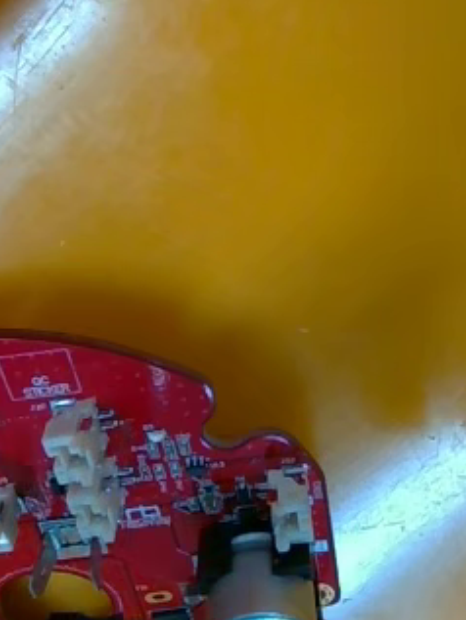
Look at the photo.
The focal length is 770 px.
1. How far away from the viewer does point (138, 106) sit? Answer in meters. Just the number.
0.102
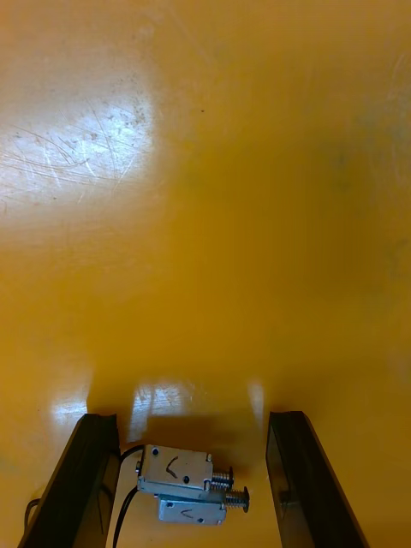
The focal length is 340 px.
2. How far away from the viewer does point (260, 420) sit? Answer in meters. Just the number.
0.104
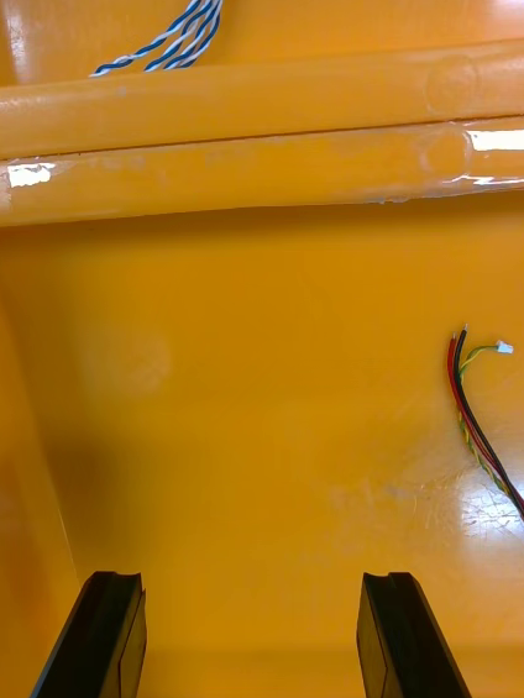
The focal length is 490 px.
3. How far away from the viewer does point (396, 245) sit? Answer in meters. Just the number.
0.182
